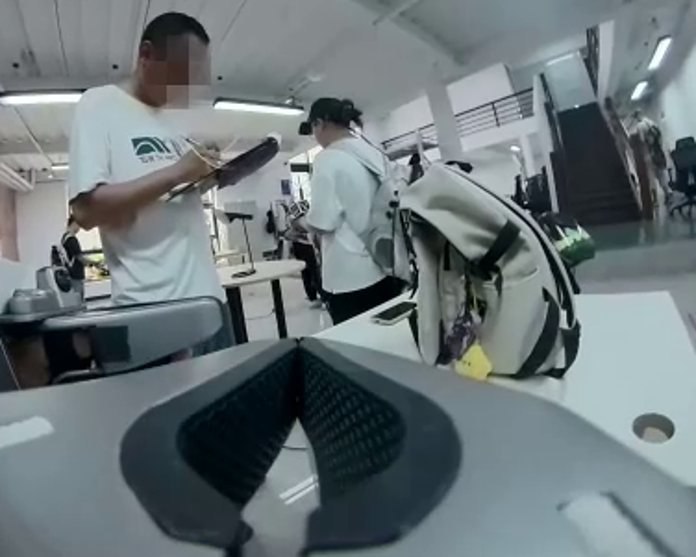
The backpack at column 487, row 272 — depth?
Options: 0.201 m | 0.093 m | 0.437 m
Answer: 0.437 m
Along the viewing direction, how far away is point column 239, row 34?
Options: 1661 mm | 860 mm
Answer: 1661 mm
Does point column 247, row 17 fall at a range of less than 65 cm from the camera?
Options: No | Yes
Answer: No
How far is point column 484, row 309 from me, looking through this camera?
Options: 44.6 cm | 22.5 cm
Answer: 44.6 cm
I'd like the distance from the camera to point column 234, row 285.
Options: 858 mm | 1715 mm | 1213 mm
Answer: 1715 mm
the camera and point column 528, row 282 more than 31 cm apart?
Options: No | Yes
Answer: Yes
